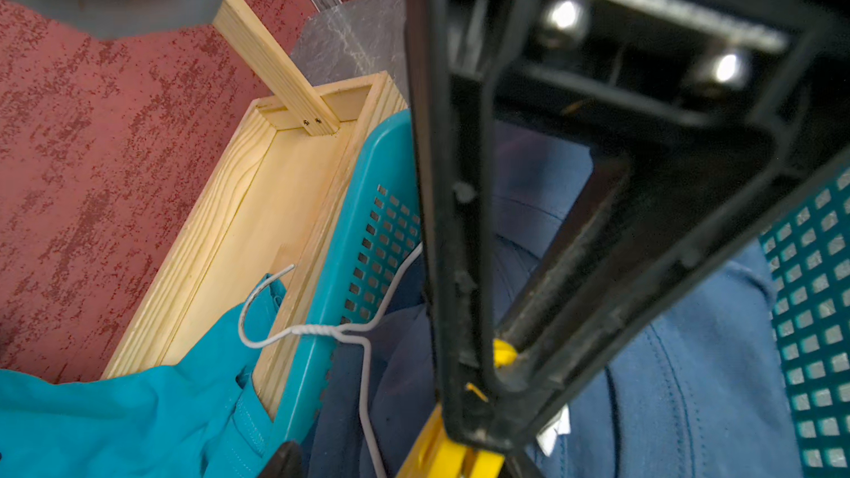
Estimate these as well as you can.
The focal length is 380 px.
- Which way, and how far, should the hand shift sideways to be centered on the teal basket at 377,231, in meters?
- 0.015m left
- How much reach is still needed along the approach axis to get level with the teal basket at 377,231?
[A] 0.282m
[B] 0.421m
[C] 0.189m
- C
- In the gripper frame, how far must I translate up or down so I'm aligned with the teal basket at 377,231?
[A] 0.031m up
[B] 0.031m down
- B
